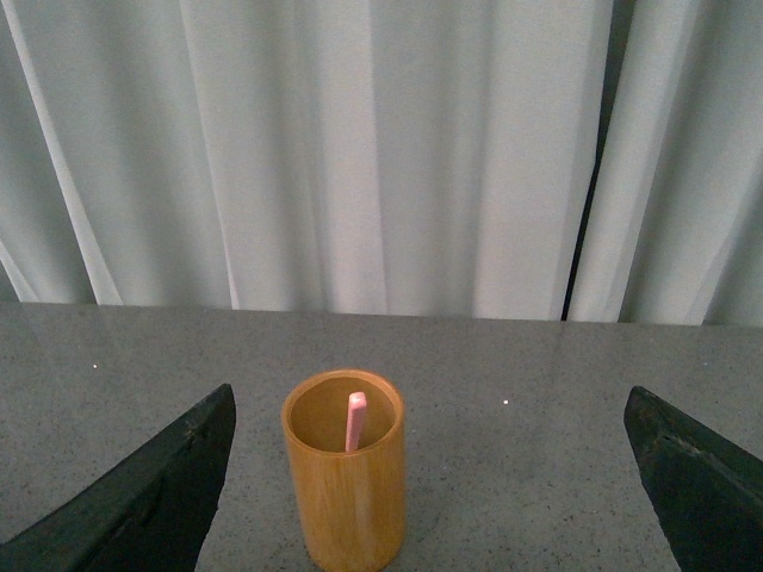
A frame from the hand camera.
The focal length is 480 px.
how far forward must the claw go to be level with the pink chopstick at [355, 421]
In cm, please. 9.5 cm
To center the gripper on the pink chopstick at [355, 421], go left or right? left
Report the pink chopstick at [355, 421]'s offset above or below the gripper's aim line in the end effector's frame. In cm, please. down by 10.3 cm
